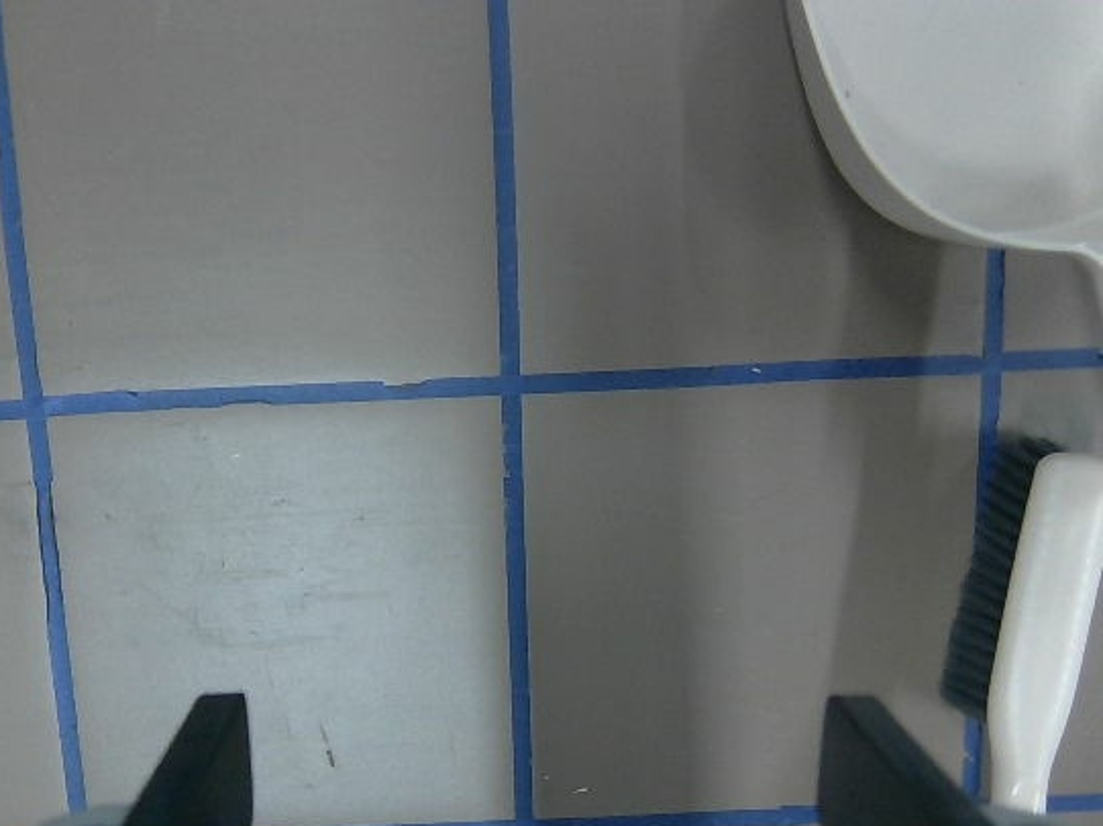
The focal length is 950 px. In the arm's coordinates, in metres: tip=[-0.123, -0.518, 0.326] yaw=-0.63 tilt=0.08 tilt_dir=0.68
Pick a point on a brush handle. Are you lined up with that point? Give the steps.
Brush handle: at (1059, 545)
Spot straight below the gripper: (492, 478)
Offset right in the image ≈ 0.253 m
Offset up in the image ≈ -0.027 m
Image right, in the arm's axes = (cos(yaw), sin(yaw)) = (cos(-0.63), sin(-0.63)) = (0.808, -0.589)
Image up, in the arm's axes = (-sin(yaw), cos(yaw)) = (0.589, 0.808)
Move = offset right · image right + offset up · image up = 0.253 · (0.808, -0.589) + (-0.027) · (0.589, 0.808) = (0.189, -0.171) m
New position = tip + move = (-0.123, -0.518) + (0.189, -0.171) = (0.066, -0.689) m
Distance to move = √(0.189² + (-0.171)²) = 0.255 m
Lined up (within 0.02 m)? 0.255 ≥ 0.02, so no
